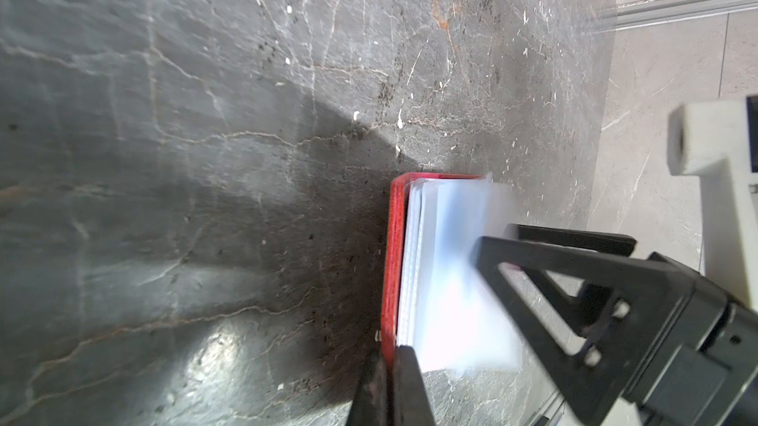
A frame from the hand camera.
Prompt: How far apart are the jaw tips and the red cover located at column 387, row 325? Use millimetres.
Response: 14

